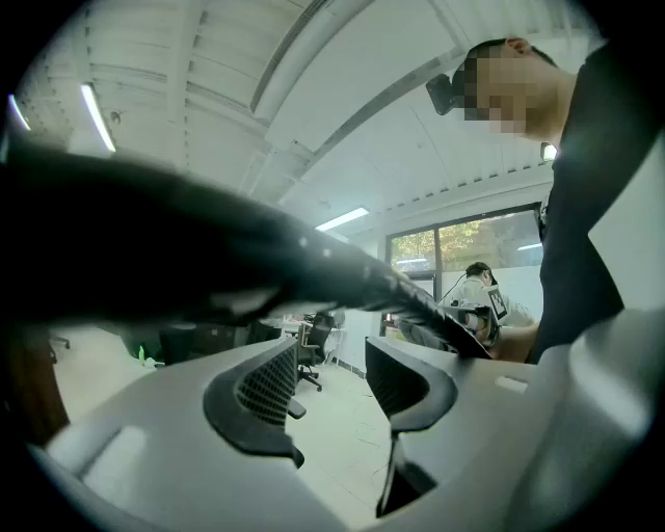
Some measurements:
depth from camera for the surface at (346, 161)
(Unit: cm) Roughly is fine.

roughly 181 cm

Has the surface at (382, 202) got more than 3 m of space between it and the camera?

no

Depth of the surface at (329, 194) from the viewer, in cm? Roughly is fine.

roughly 252 cm

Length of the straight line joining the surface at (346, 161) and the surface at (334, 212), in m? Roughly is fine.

roughly 1.30 m

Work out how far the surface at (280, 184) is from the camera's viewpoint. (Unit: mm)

roughly 2349 mm

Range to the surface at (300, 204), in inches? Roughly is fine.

roughly 112 in

